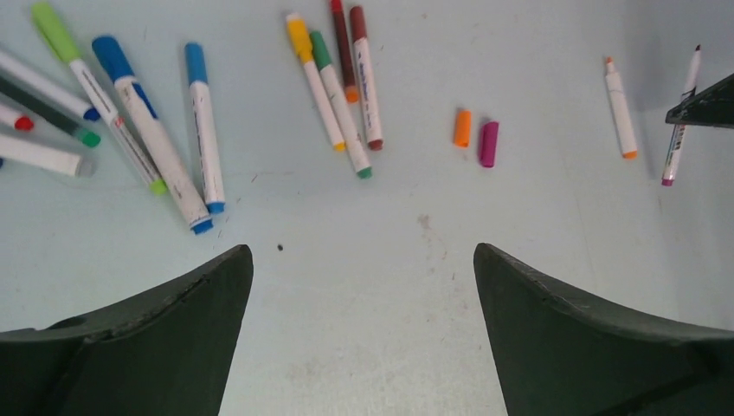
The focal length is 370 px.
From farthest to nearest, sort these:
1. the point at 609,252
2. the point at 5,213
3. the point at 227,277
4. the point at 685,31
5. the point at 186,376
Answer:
the point at 685,31, the point at 609,252, the point at 5,213, the point at 227,277, the point at 186,376

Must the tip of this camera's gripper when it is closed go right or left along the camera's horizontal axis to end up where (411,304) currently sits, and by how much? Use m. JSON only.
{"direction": "right", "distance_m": 0.036}

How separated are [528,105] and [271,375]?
0.326 metres

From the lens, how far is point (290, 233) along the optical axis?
273 millimetres

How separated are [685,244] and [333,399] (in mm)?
400

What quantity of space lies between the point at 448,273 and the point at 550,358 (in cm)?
22.1

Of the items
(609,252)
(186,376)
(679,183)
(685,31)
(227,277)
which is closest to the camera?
(186,376)

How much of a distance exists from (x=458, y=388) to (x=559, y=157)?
0.234 metres

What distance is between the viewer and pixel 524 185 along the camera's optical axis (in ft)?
1.126

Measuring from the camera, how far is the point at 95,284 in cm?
23.2

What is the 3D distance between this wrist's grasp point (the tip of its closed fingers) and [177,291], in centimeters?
7.2

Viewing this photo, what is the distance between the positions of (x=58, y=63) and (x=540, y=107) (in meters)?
0.392

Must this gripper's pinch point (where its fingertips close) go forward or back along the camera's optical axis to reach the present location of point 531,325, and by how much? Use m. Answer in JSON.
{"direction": "back", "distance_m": 0.051}

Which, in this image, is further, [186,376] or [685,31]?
[685,31]

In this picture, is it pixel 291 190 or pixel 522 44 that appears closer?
pixel 291 190

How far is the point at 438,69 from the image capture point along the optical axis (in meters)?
0.333

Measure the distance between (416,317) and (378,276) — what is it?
1.79 inches

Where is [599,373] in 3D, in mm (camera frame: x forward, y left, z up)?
(70, -44, -31)

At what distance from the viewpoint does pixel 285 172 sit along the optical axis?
0.278m

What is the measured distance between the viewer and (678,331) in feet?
0.213

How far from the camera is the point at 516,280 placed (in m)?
0.107

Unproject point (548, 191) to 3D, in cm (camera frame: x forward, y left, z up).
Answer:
(35.1, -16.9, 1.7)

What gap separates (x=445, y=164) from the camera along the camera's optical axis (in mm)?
321

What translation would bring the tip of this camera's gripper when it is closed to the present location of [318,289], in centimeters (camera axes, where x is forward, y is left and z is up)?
(12.4, 3.5, -4.2)

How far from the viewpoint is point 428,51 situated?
0.332 meters

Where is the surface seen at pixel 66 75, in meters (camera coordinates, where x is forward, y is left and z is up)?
(0.244, 0.201, 0.088)
